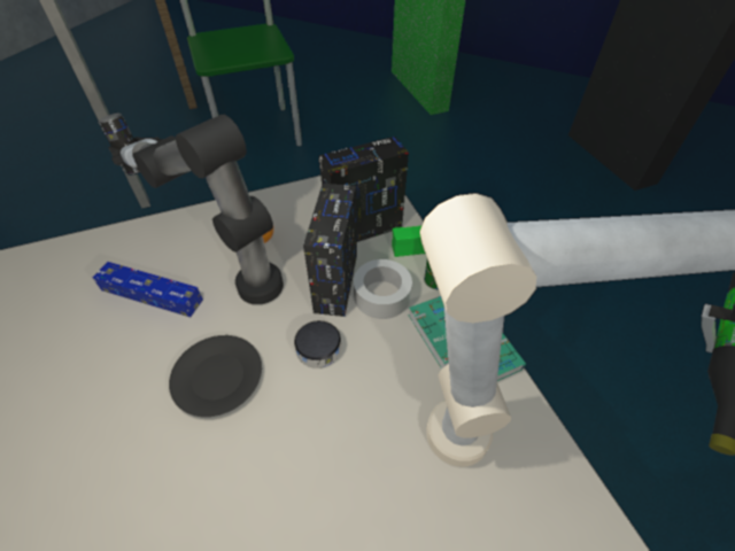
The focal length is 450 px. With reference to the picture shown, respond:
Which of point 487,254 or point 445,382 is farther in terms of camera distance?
point 445,382

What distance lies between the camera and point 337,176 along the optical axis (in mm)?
865

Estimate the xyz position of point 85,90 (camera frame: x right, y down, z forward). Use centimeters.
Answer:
(-102.0, -67.1, 164.2)

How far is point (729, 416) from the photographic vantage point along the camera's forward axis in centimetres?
65.9

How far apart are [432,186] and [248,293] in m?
1.480

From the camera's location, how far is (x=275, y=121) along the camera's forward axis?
255.2cm

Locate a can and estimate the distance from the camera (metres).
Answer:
(317, 343), 0.812 metres

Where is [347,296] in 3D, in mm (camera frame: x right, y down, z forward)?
(-40, 42, 894)

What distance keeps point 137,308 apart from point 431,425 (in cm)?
61.5

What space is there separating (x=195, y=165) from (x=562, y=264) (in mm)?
550

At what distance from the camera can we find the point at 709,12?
5.412 feet

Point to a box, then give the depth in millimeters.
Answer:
(407,241), 964 millimeters

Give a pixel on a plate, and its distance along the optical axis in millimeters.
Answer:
[215, 375], 805 millimeters

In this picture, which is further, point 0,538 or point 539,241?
point 0,538

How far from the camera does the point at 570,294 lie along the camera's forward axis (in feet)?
5.769

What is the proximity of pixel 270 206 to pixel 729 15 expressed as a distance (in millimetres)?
1749

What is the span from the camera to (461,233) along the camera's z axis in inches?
14.73

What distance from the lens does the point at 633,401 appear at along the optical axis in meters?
1.474

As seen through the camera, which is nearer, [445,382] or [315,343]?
[445,382]

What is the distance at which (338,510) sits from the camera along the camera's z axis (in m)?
0.668
